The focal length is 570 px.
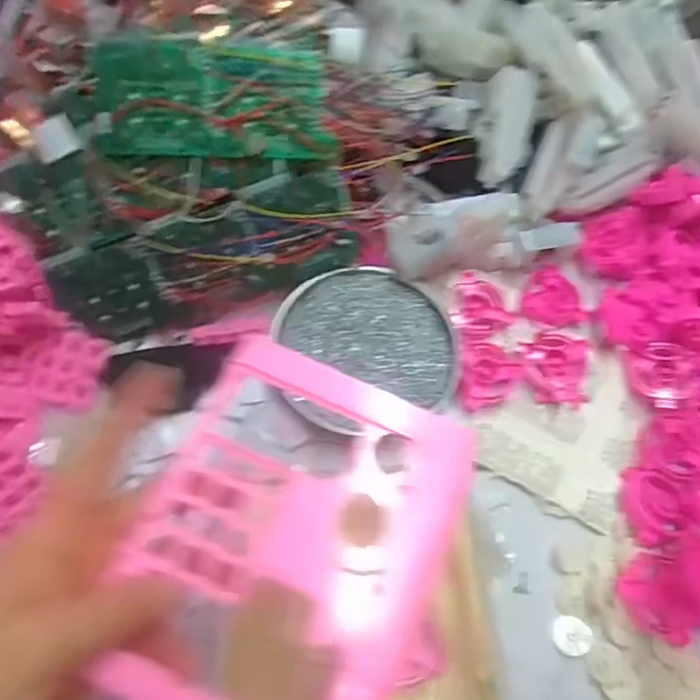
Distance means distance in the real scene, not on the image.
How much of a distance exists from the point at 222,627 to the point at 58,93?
341mm

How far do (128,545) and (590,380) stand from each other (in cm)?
34.5

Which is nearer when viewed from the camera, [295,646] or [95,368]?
[295,646]

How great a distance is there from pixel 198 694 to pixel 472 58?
0.46m

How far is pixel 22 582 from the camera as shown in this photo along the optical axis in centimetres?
21.8

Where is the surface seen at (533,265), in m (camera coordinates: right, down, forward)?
(0.151, -0.069, 0.470)

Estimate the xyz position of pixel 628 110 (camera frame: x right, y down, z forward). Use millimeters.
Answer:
(234, -202, 478)

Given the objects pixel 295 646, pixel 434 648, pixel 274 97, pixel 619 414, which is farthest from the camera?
pixel 619 414

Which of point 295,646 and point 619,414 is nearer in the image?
point 295,646

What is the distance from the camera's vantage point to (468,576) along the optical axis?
0.34m

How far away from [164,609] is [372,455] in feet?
0.36

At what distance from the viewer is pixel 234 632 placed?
0.23m

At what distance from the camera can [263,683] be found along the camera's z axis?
0.735 ft

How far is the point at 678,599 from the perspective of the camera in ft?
1.15

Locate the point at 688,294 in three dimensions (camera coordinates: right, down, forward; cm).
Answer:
(26.6, -4.4, 44.5)

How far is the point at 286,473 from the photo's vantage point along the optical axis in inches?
10.32

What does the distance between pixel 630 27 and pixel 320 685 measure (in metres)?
0.55

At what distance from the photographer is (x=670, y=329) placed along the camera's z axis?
1.426 feet

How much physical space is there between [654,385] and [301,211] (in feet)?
0.97

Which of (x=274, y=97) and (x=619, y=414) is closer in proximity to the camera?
(x=274, y=97)

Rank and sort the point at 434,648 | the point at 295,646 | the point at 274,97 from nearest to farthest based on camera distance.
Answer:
the point at 295,646, the point at 434,648, the point at 274,97

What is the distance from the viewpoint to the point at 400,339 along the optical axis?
43.3 cm

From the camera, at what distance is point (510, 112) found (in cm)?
45.8
